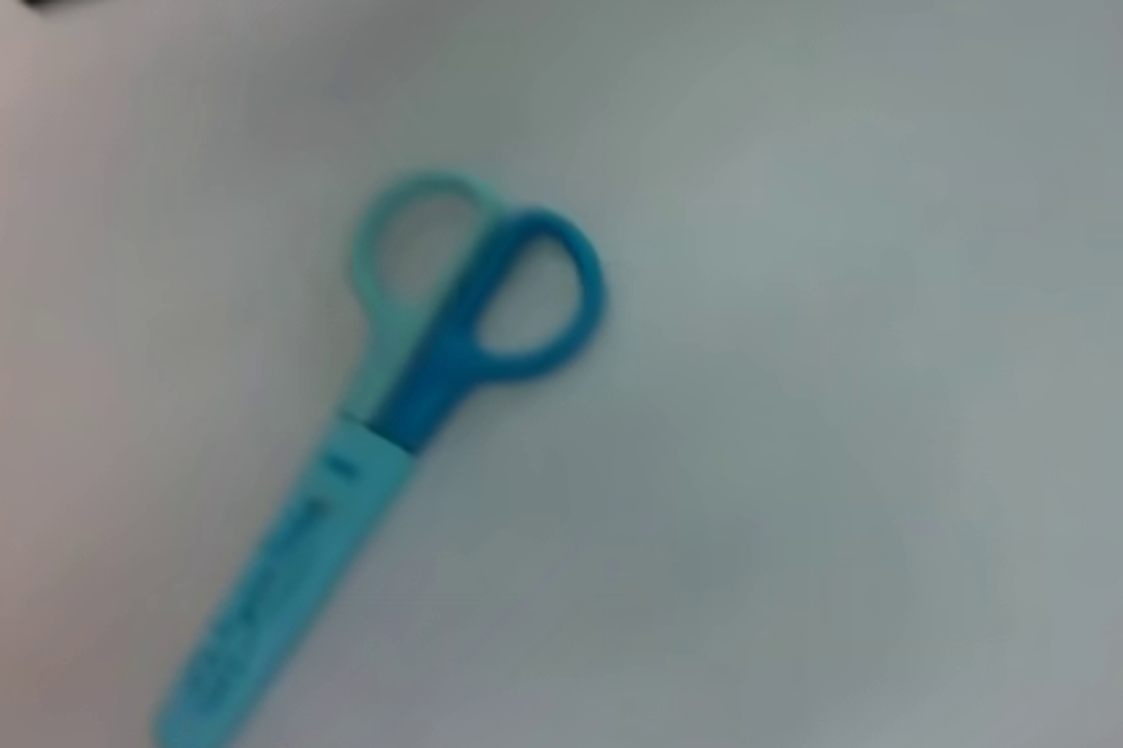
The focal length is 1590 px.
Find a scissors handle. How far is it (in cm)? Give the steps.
Location: (454, 364)
Endpoints: (441, 307), (545, 371)
Size in the image = √((545 − 441)² + (371 − 307)²) = 122 px
Physical size ≈ 2.4 cm
Distance from the camera = focal length × physical size ÷ size in the image = 1590 × 2.4 ÷ 122 = 31.3 cm
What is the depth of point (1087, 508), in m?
0.278
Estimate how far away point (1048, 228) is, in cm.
29.5
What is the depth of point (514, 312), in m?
0.309
